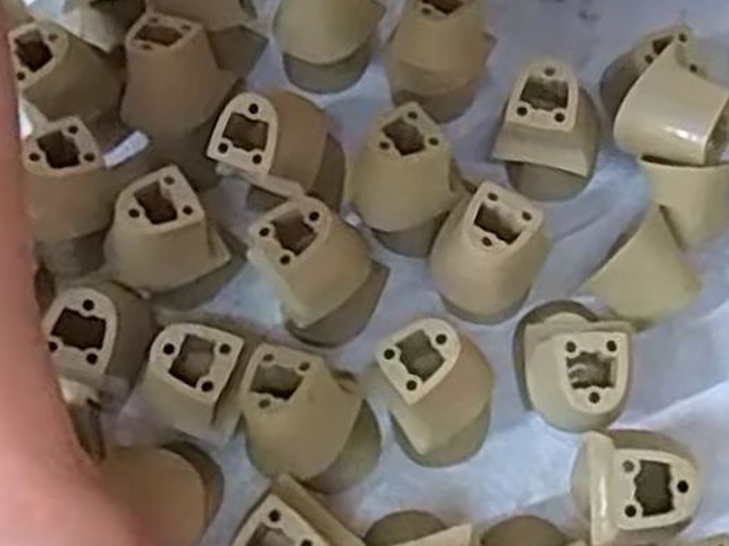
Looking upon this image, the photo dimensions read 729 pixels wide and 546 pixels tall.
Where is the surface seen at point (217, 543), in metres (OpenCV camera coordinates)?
(-0.061, 0.115, 0.460)

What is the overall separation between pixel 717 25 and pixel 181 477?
1.068 feet

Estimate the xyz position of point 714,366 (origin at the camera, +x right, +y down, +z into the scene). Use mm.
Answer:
(156, 42, 448)

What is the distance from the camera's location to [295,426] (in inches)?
15.83

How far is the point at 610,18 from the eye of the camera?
0.499m

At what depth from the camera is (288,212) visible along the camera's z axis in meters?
0.422

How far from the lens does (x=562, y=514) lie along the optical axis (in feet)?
1.449

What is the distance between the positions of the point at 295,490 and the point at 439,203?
13.2 centimetres

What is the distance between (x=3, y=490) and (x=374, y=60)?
275 mm

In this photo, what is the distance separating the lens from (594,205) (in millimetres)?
477

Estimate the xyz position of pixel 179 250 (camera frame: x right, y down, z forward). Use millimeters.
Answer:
(-75, -10, 437)

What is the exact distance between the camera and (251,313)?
0.489 metres

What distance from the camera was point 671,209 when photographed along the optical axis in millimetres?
433

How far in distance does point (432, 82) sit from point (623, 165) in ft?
0.324

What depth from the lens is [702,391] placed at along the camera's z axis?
17.56 inches

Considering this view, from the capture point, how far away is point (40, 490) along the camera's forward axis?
1.038 ft
